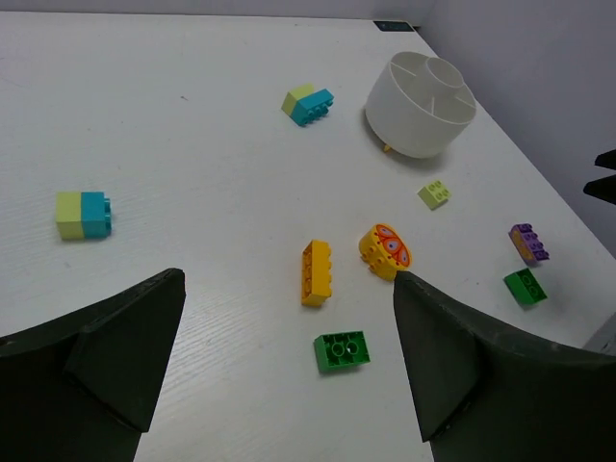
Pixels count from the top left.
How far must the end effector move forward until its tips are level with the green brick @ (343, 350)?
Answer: approx. 65 millimetres
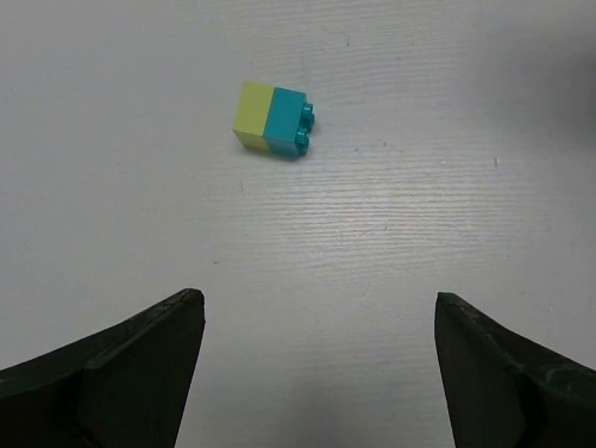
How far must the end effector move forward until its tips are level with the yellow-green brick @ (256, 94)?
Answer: approx. 167 millimetres
